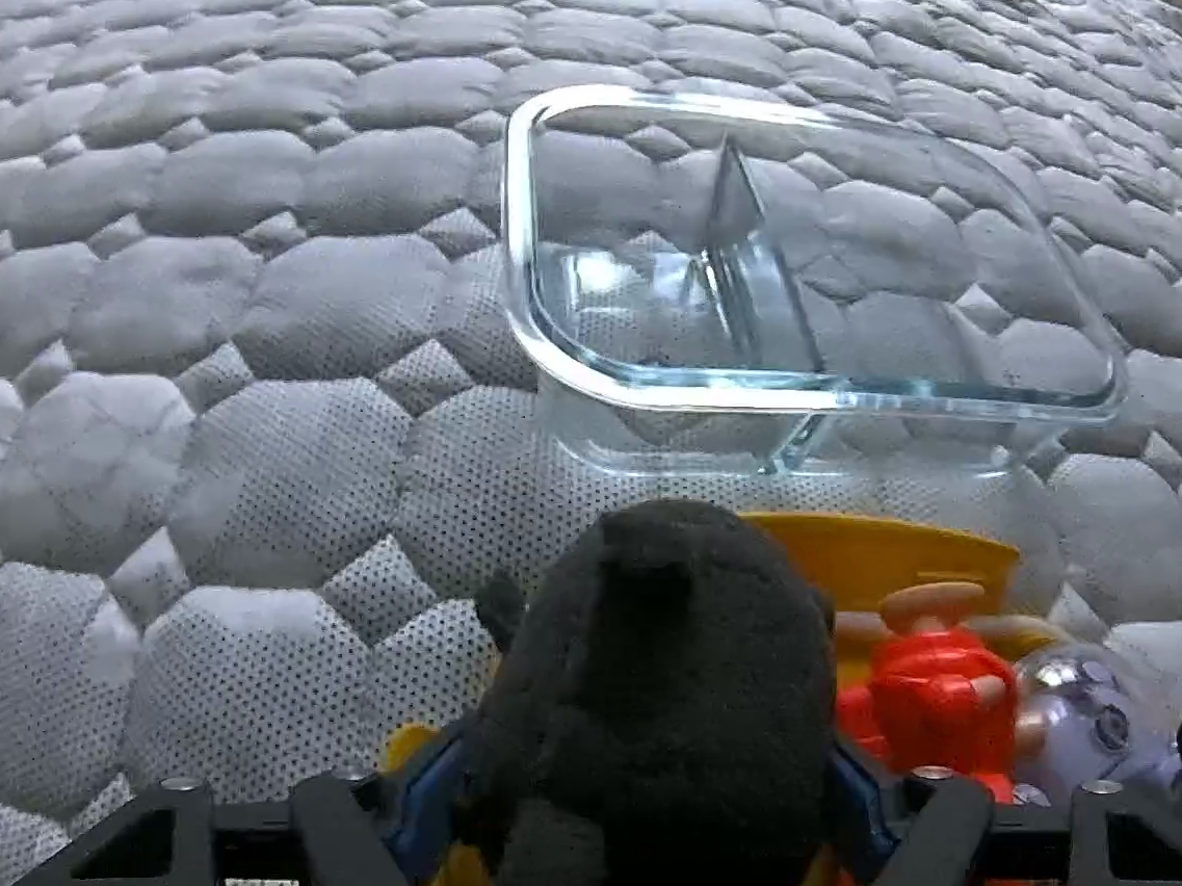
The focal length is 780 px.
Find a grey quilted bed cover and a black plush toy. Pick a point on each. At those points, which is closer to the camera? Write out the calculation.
Grey quilted bed cover: pixel (119, 363), depth ≈ 21.4 cm
Black plush toy: pixel (659, 675), depth ≈ 11.3 cm
Depths: 11.3 < 21.4
Closer: black plush toy
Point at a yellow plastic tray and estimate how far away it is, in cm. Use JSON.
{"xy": [888, 540], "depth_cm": 20.6}
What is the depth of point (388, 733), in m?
0.18
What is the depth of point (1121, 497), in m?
0.26
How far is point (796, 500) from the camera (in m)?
0.23
